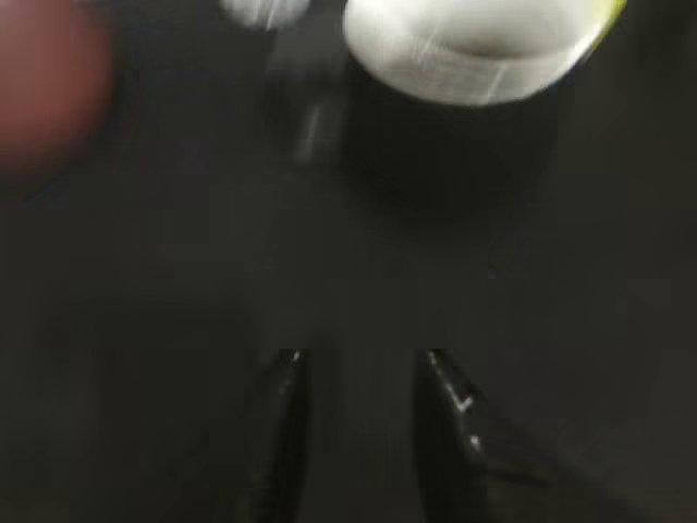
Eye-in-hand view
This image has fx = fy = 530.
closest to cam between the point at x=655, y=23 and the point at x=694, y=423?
the point at x=694, y=423
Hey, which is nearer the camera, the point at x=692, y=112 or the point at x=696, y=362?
the point at x=696, y=362
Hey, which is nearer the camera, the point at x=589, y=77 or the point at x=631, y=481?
the point at x=631, y=481
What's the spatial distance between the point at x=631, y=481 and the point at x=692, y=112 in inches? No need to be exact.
6 in
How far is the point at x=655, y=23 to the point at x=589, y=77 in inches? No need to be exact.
2 in
